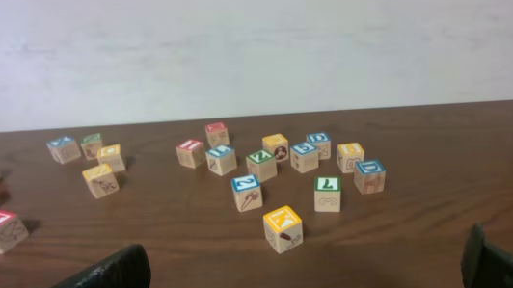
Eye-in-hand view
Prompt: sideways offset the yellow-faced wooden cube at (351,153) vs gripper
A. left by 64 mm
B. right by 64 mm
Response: B.

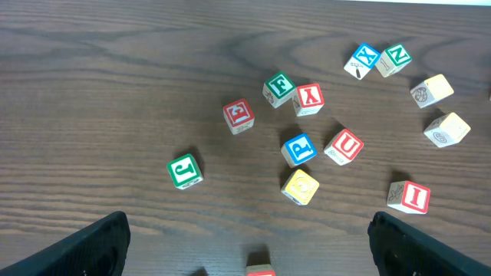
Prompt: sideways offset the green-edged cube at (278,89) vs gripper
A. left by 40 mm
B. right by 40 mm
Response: B.

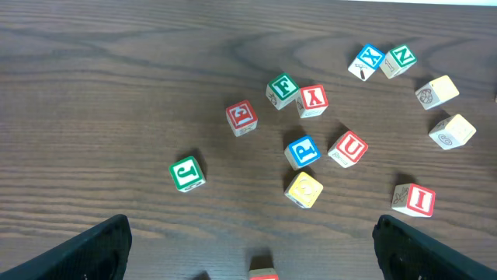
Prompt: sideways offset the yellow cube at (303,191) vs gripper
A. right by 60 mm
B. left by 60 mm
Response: A.

